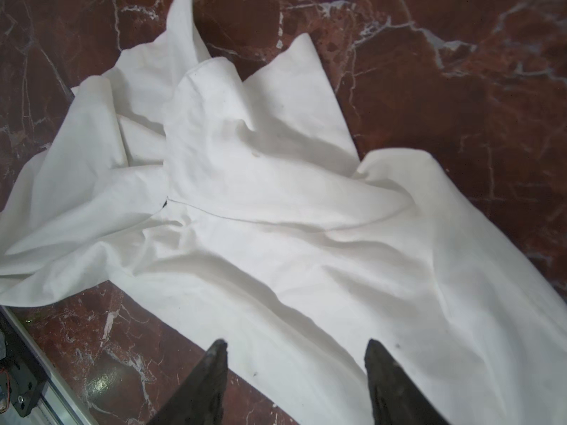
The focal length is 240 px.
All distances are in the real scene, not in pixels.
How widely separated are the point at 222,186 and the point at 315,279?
0.341ft

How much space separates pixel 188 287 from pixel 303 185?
5.33 inches

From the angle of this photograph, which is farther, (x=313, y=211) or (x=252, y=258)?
(x=252, y=258)

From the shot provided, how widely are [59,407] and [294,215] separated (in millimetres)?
404

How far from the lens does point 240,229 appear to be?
0.677ft

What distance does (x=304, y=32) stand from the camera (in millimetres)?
195

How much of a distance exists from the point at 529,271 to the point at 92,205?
347 millimetres

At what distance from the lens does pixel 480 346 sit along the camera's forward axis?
0.459 feet

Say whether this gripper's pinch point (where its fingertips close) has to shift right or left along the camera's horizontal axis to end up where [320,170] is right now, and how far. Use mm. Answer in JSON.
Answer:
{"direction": "right", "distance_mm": 23}

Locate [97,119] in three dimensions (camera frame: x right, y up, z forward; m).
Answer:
(-0.185, 0.087, 0.248)

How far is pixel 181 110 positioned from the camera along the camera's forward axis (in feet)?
0.68

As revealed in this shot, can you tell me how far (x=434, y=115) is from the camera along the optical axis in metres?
0.16

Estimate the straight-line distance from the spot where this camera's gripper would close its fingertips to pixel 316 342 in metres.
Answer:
0.10

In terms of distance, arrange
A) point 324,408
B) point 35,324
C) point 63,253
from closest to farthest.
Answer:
point 324,408, point 63,253, point 35,324

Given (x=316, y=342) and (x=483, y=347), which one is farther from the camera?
(x=316, y=342)

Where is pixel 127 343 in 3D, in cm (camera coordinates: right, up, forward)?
(-17.5, -13.8, 27.6)

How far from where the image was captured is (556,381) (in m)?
0.13

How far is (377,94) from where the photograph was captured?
17.6 centimetres

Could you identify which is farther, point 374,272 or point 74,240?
point 74,240

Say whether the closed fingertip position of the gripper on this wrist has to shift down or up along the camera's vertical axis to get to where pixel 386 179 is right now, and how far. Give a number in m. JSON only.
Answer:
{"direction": "up", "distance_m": 0.073}

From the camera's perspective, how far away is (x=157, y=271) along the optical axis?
0.22 meters

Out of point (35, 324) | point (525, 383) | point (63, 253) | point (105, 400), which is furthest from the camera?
point (35, 324)

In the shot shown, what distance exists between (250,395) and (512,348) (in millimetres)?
204

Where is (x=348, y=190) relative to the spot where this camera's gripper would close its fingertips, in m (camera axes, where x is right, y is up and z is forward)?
(0.043, 0.066, 0.074)

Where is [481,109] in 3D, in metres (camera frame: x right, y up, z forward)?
(0.131, 0.063, 0.153)

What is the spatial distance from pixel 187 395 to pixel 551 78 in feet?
0.78

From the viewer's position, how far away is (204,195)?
0.21 meters
